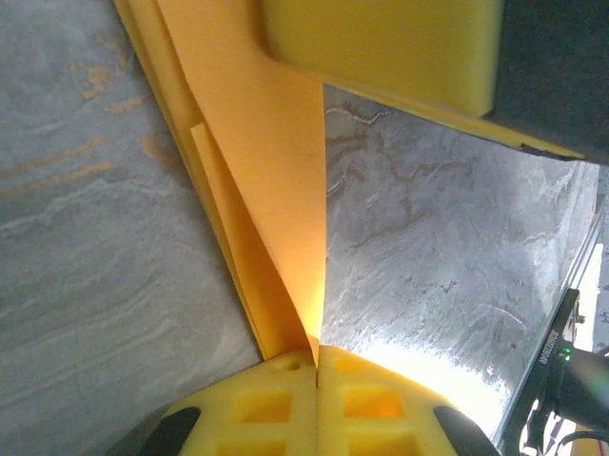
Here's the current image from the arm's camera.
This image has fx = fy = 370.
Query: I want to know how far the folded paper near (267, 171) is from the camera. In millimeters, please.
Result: 72 mm
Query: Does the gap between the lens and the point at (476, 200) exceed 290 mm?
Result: no
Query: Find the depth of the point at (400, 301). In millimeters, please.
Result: 129 mm
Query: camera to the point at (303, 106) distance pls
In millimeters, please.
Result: 75 mm
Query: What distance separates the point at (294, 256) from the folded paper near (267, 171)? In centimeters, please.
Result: 1.9 cm
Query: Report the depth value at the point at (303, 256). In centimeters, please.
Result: 8.2 cm
